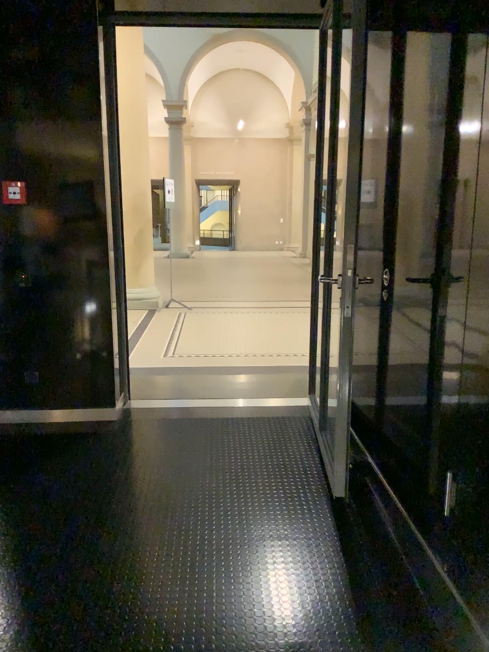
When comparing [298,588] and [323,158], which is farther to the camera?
[323,158]

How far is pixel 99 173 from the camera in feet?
10.8

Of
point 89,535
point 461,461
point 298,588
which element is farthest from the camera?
point 89,535

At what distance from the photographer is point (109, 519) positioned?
8.34 ft

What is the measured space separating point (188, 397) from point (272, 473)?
1283 mm

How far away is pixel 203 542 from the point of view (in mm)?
2377

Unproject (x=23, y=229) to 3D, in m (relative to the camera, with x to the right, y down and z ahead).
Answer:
(-1.36, -0.55, 3.33)

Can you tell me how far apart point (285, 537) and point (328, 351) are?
1.10 meters

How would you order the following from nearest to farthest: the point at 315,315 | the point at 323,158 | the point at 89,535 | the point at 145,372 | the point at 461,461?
the point at 461,461
the point at 89,535
the point at 323,158
the point at 315,315
the point at 145,372

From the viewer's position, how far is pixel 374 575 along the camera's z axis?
7.15ft

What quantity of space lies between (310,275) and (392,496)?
1270 mm

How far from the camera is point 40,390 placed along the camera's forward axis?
3.60 meters

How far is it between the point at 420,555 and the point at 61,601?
141 centimetres

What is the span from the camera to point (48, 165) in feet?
10.7

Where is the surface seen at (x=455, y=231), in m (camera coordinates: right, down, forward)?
(0.92, -0.38, 2.35)

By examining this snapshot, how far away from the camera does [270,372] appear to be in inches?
182

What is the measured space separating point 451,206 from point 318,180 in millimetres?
839

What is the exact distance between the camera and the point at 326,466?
9.18 feet

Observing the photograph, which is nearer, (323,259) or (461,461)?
(461,461)

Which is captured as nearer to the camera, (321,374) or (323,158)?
(323,158)

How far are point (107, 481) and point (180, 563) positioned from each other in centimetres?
78

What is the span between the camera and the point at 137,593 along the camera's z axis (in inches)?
82.1

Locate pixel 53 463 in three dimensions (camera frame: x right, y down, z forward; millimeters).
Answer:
(-1059, 806, 3016)
